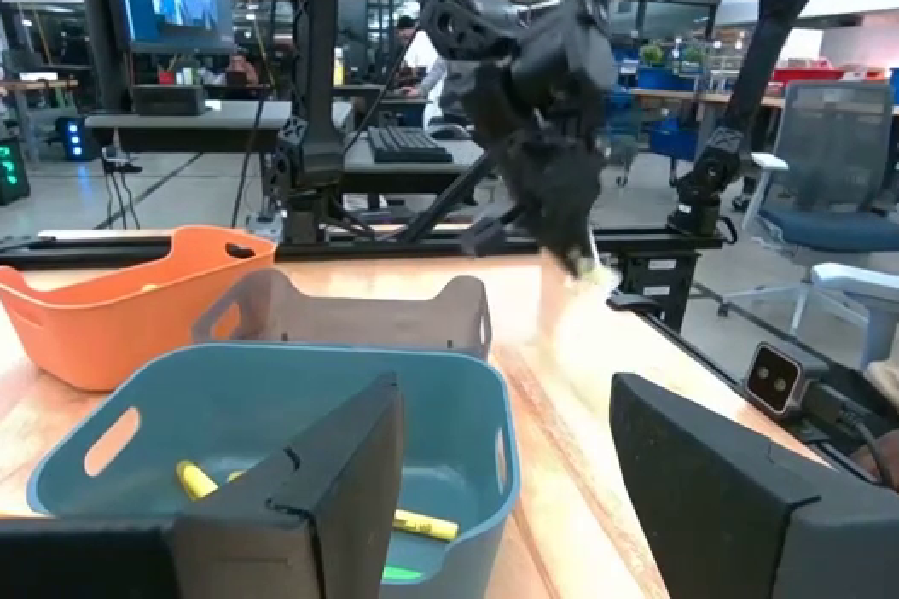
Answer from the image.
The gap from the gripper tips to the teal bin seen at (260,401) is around 10.6 in.
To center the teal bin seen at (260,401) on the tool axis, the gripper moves 5.1 in to the left and 4.8 in down.
